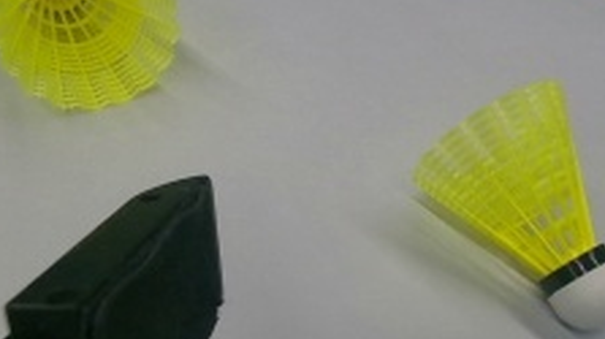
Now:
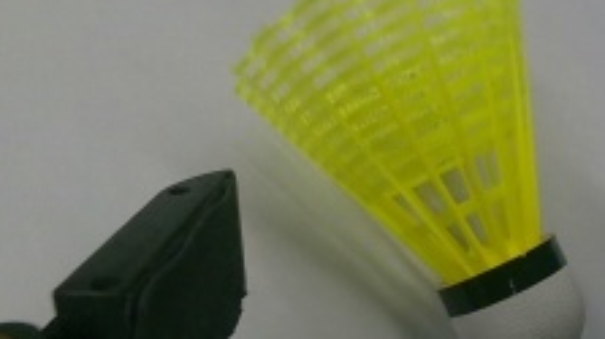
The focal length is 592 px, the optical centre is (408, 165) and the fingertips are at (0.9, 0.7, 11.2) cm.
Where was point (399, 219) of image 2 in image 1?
[515, 237]
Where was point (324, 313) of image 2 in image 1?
[464, 307]
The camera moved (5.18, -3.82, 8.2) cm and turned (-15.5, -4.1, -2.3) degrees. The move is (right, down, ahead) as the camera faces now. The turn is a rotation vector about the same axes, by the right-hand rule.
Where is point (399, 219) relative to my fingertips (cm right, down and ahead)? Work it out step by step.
Match in image 1: (515, 237)
Lens distortion: small
With the camera's turn undone = (515, 237) rotated by (15.5, 4.1, 2.3) degrees = (560, 81)
Shift in x = 560 − 399 = 161 px
Pixels from centre = 560 − 408 = 152 px
Depth = (focal length × move right − pixels from centre × move ahead) / shift = (592 × 5.18 − 152 × 8.2) / 161 = (3066.56 − 1246.4) / 161 = 1820.16 / 161 = 11.3 cm
Right of the camera = (x − centre x) × depth / focal length = (399 − 408) × 11.3 / 592 = -0.2 cm
Down from the camera = (y − centre y) × depth / focal length = (219 − 165) × 11.3 / 592 = 1.0 cm
Offset = (right, down, depth) − fingertips = (-0.2, 1.0, 11.3) − (0.9, 0.7, 11.2) = (-1.1, 0.3, 0.1) cm
Would closing now pinch that exact spot? yes
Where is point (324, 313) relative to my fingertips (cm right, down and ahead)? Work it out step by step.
Match in image 1: (464, 307)
Lens distortion: small
With the camera's turn undone = (464, 307) rotated by (15.5, 4.1, 2.3) degrees = (503, 148)
Shift in x = 503 − 324 = 179 px
Pixels from centre = 503 − 408 = 95 px
Depth = (focal length × move right − pixels from centre × move ahead) / shift = (592 × 5.18 − 95 × 8.2) / 179 = (3066.56 − 779) / 179 = 2287.56 / 179 = 12.8 cm
Right of the camera = (x − centre x) × depth / focal length = (324 − 408) × 12.8 / 592 = -1.8 cm
Down from the camera = (y − centre y) × depth / focal length = (313 − 165) × 12.8 / 592 = 3.2 cm
Offset = (right, down, depth) − fingertips = (-1.8, 3.2, 12.8) − (0.9, 0.7, 11.2) = (-2.7, 2.5, 1.6) cm
Would closing now pinch that exact spot? no
